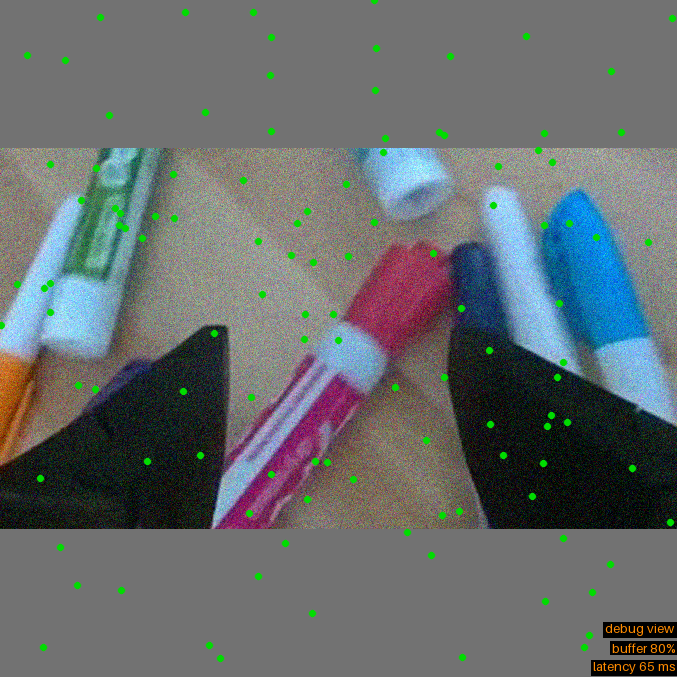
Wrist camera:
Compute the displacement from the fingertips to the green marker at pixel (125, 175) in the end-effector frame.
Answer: 2.2 inches to the left; 0.3 inches up; 3.5 inches forward
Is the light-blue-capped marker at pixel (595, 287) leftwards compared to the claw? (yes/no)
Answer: no
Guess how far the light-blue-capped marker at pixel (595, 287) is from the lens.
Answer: about 5.9 inches
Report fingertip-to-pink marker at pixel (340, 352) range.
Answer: about 1.8 inches
